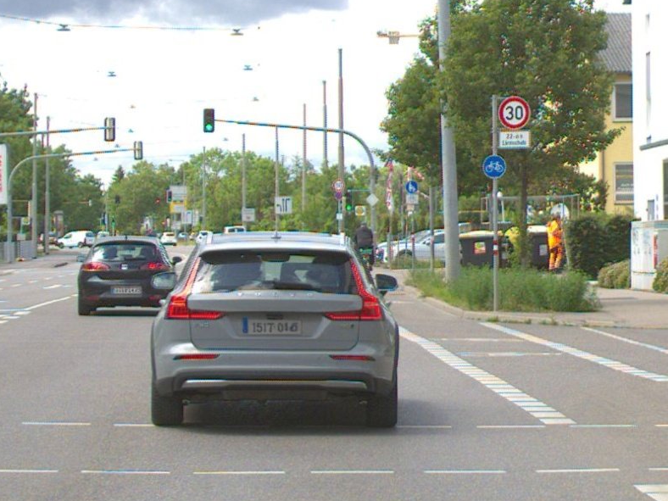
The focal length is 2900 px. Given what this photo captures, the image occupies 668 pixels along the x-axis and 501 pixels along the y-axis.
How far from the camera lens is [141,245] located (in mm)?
52221

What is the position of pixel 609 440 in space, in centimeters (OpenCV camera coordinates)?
(206, 141, 2163)

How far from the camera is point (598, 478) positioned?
1821 centimetres

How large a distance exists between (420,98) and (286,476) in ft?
194

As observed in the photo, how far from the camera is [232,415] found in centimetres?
2133

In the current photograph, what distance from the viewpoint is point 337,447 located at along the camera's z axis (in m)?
20.9

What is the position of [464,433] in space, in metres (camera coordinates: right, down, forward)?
(1.00, 1.39, 22.21)

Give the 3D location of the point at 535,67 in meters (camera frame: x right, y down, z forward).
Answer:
(3.92, -3.55, 56.48)

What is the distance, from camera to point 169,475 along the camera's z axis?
18.5 m

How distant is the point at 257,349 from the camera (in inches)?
812

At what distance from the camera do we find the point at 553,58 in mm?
57348

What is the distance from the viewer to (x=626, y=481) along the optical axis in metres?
18.0

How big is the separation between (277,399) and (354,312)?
32.4 inches

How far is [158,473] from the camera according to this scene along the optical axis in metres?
18.7
